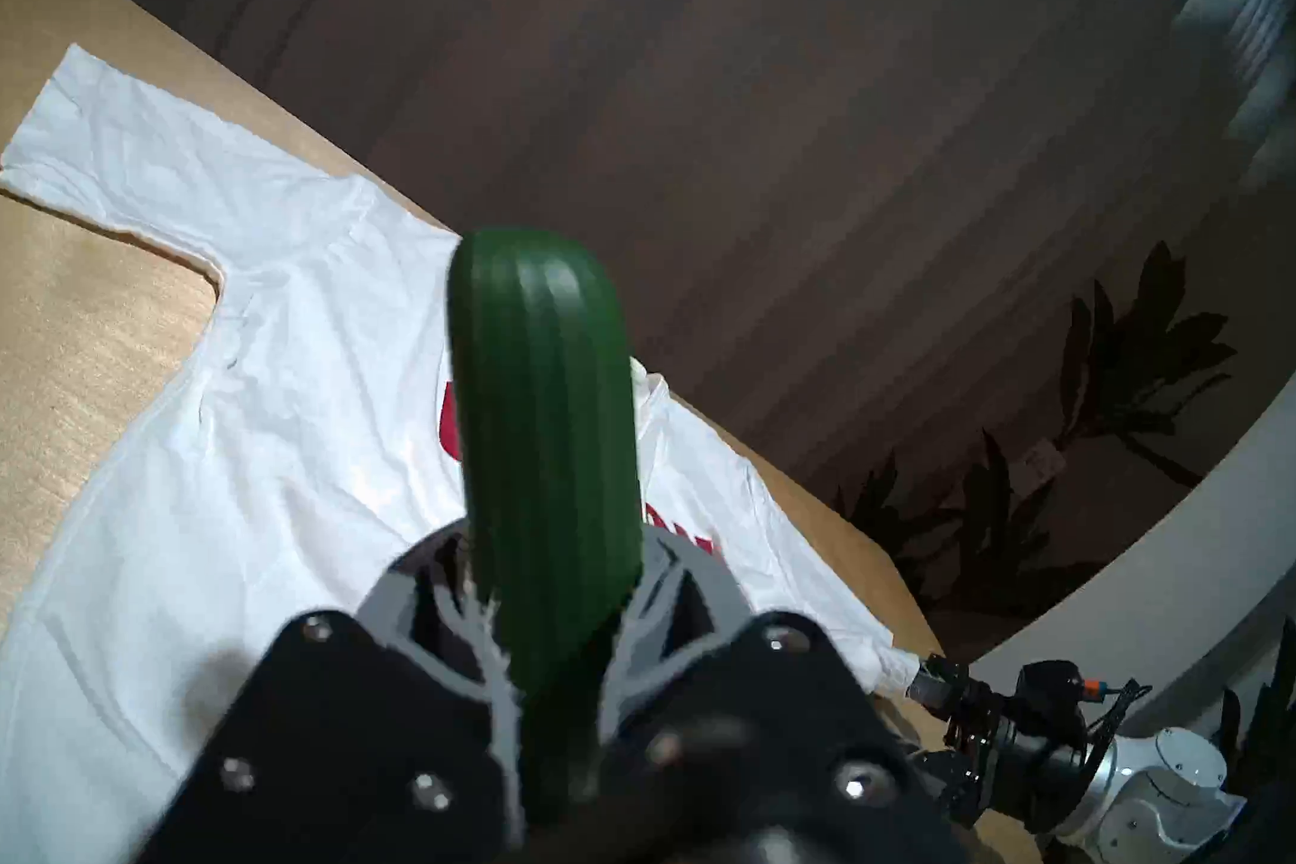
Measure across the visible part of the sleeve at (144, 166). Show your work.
Real size ≈ 15.5 cm
Opposite edges: (30, 112), (307, 244)
Apparent size = sqrt((307 - 30)^2 + (244 - 112)^2) = 307 px
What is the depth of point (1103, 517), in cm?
112.2
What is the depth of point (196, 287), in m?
0.246
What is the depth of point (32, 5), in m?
0.287
